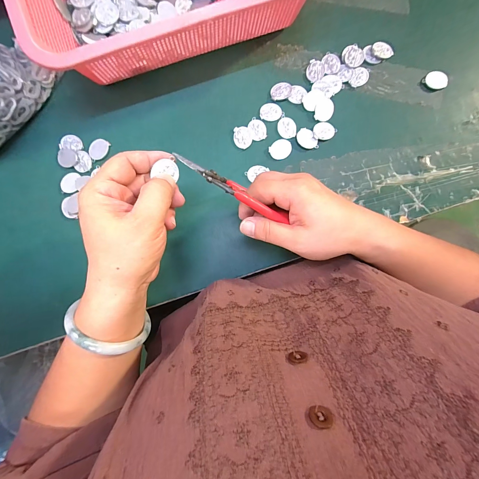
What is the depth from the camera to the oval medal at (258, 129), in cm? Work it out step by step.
Edges: (255, 117), (255, 141)
Actual size parallel to the image plane ≈ 2.7 cm
Size in the image = 141 − 117 = 24 px
Focal length ≈ 260 px
Depth = focal length × actual size ÷ size in the image = 260 × 2.7 ÷ 24 = 29.2 cm
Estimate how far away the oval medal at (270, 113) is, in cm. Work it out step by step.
Edges: (259, 112), (282, 112)
Actual size parallel to the image plane ≈ 2.7 cm
Size in the image = 282 − 259 = 23 px
Depth = focal length × actual size ÷ size in the image = 260 × 2.7 ÷ 23 = 30.5 cm
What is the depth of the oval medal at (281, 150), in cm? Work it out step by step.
Edges: (268, 149), (292, 149)
Actual size parallel to the image plane ≈ 2.7 cm
Size in the image = 292 − 268 = 24 px
Depth = focal length × actual size ÷ size in the image = 260 × 2.7 ÷ 24 = 29.2 cm
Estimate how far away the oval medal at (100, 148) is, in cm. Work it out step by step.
Edges: (99, 138), (99, 161)
Actual size parallel to the image plane ≈ 2.6 cm
Size in the image = 161 − 138 = 23 px
Depth = focal length × actual size ÷ size in the image = 260 × 2.6 ÷ 23 = 29.4 cm
